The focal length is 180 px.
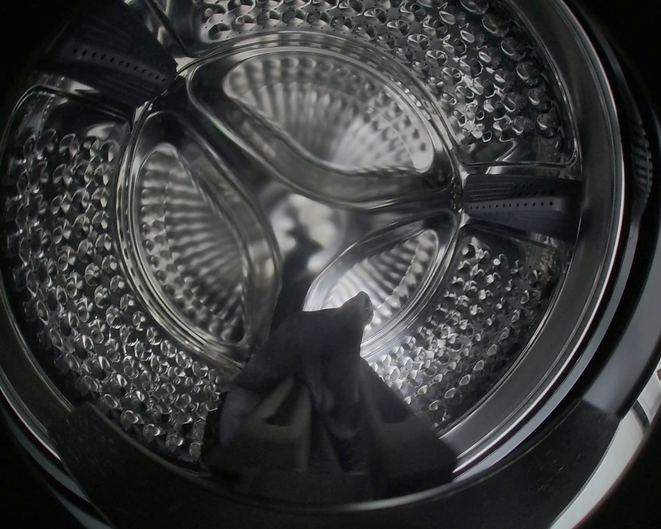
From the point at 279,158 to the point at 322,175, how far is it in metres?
0.046

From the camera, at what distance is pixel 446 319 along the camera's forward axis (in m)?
0.252

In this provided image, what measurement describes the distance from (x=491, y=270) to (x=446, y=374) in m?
0.167

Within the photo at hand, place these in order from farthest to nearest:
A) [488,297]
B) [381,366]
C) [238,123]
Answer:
[381,366] → [488,297] → [238,123]

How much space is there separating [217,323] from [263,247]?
0.135 m

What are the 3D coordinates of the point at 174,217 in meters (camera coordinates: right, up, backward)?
(-0.183, 0.054, -0.164)

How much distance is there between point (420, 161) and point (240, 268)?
27.7cm

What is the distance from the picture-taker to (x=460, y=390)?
176 millimetres

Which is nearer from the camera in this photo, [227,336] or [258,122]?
[258,122]

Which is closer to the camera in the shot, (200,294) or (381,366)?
(200,294)

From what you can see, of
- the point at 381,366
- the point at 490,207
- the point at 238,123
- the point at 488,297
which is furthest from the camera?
the point at 381,366

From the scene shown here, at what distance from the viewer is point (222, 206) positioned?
0.550 ft

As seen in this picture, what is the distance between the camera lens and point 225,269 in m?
0.195

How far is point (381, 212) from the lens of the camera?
204 mm

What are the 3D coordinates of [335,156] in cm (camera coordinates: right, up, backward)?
(0.5, 11.3, -17.2)

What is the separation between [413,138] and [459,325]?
283 millimetres

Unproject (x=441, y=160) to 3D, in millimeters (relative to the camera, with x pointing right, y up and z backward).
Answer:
(168, 156, -220)

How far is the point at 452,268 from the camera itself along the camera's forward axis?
271mm

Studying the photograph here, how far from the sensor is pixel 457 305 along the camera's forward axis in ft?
0.801

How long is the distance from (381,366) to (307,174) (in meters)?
0.312

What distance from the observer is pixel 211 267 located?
7.52 inches

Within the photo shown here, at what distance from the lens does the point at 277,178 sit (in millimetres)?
164

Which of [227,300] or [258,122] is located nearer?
[258,122]
